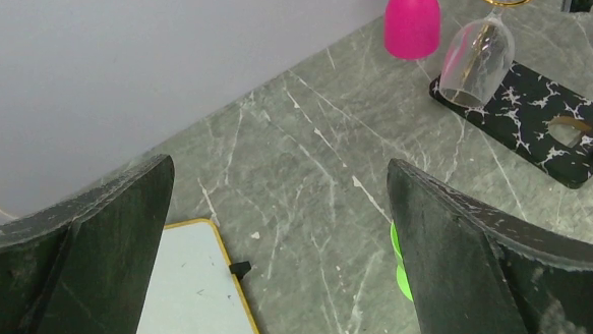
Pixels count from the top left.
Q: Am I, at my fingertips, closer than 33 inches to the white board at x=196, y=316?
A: yep
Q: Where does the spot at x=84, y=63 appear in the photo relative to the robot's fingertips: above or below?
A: above
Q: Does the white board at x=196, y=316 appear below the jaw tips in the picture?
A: yep
